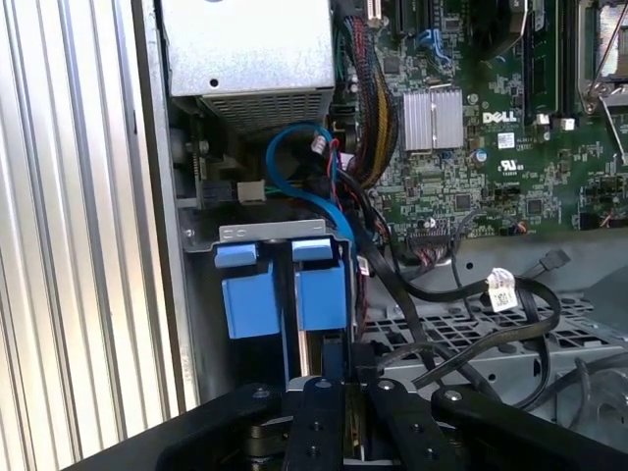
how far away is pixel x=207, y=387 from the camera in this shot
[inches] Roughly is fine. 7 inches.
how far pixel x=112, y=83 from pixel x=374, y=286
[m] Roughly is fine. 0.26 meters.
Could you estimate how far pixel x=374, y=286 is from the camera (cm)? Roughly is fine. 32 centimeters.
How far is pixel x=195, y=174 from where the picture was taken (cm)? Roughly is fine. 17 centimeters.
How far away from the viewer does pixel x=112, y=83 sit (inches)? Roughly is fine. 12 inches.
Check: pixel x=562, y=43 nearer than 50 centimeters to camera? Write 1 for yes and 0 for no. 1
